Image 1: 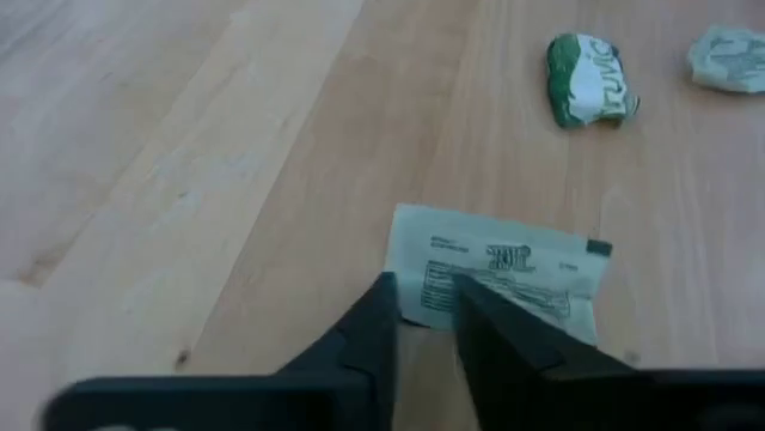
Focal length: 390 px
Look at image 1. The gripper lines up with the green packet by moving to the right.
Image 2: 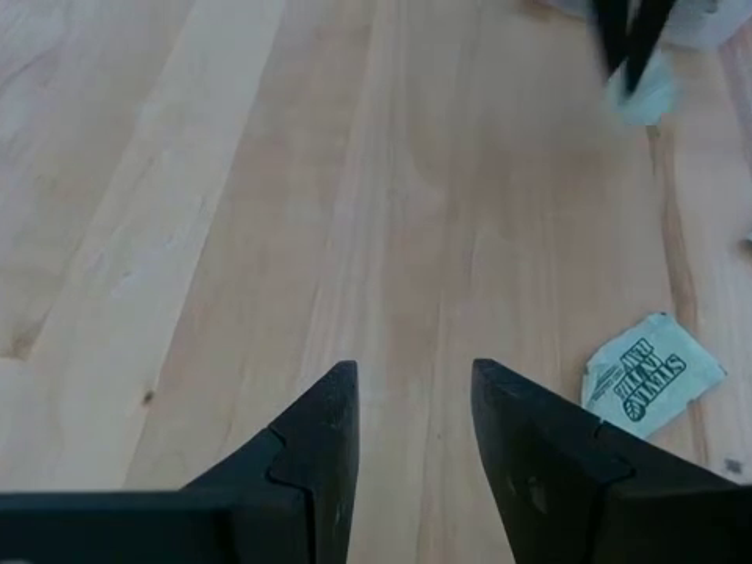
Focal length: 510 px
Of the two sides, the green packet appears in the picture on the right.
